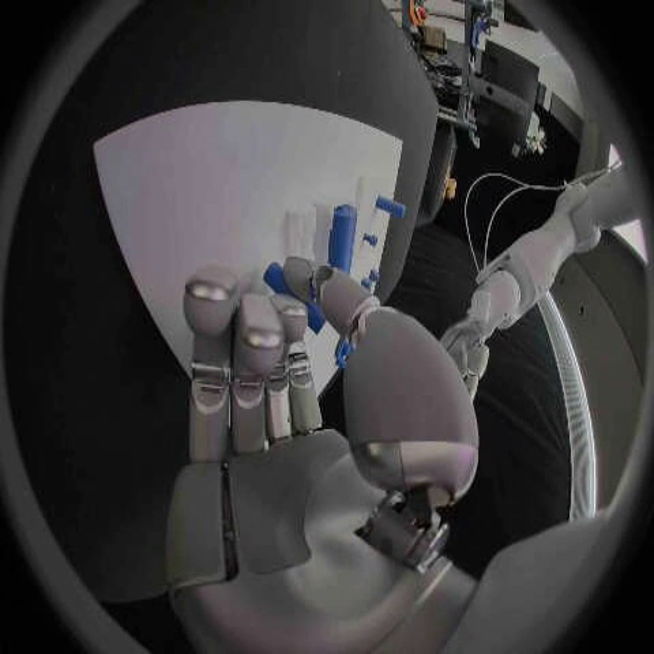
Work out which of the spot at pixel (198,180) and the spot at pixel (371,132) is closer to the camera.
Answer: the spot at pixel (198,180)
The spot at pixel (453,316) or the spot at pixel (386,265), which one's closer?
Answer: the spot at pixel (386,265)
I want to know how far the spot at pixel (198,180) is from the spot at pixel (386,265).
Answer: 0.480 m
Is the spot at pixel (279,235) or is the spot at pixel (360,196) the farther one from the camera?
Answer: the spot at pixel (360,196)
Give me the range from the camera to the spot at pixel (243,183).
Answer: 0.097 m
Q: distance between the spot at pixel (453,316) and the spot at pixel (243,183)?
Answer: 1.601 m
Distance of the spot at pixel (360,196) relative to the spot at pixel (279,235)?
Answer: 0.126 m
